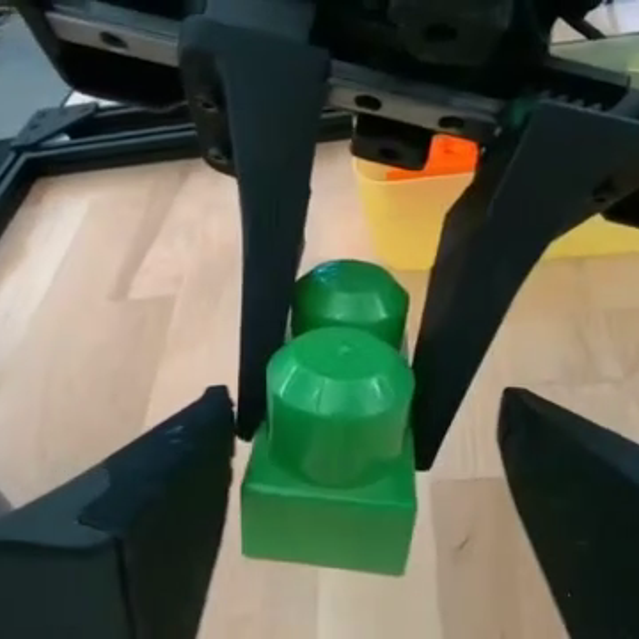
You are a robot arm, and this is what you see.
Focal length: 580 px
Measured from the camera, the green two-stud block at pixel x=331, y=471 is 10 cm away.
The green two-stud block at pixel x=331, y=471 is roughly 2 cm across.
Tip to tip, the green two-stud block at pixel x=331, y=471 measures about 6 cm.
